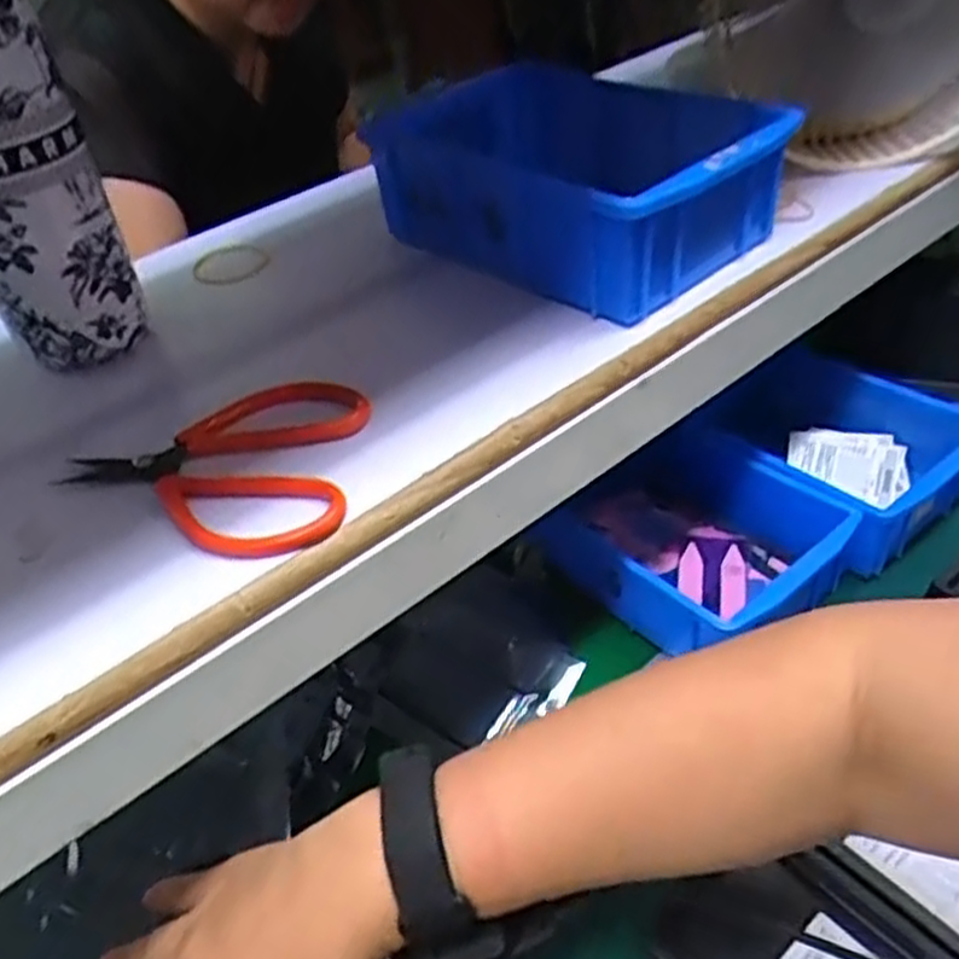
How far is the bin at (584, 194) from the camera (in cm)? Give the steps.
Opposite edges: (371, 153), (774, 222)
Real size parallel to the image plane ≈ 21.6 cm
Size in pixels = √((774 - 371)² + (222 - 153)²) = 409 px
Focal length ≈ 890 px
Depth = focal length × real size / size in pixels = 890 × 21.6 / 409 = 47.0 cm
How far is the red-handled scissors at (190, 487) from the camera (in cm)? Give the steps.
Opposite edges: (57, 483), (337, 383)
Real size parallel to the image plane ≈ 12.1 cm
Size in pixels = √((337 - 57)² + (483 - 383)²) = 297 px
Depth = focal length × real size / size in pixels = 890 × 12.1 / 297 = 36.3 cm
